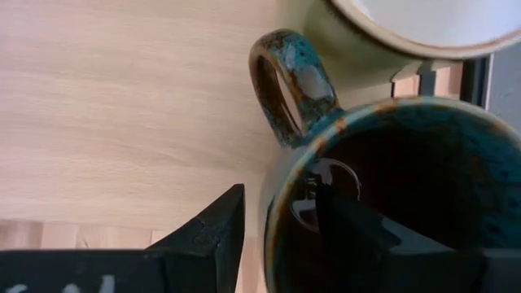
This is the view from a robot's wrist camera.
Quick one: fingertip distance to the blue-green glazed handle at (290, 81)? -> Distance from the claw tips to the blue-green glazed handle at (290, 81) is estimated at 0.05 m.
